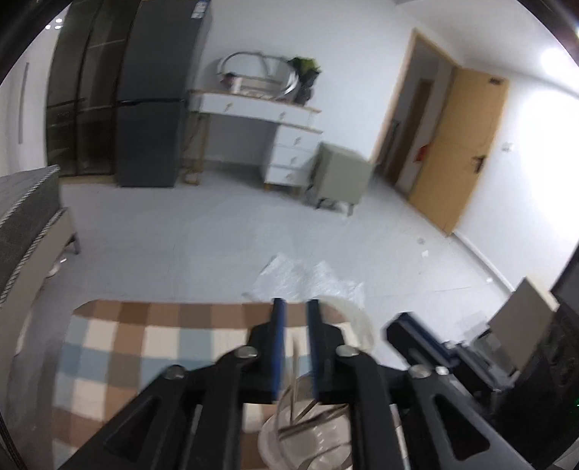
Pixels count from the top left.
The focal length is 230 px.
Is the camera closer to pixel (462,203) than to pixel (152,195)?
Answer: no
I need the actual distance from pixel (409,213) to pixel (258,147), not the on-screen one. In metres, please.
Answer: Approximately 1.84 m.
Pixel (258,147) — depth, in metres?
Answer: Depth: 2.10 m.
Which object, pixel (361,302) or pixel (477,213), has more distance to the camera?
Answer: Pixel (477,213) is further.
In terms of distance from the camera, does pixel (409,213) exceed pixel (143,235)?
Answer: yes
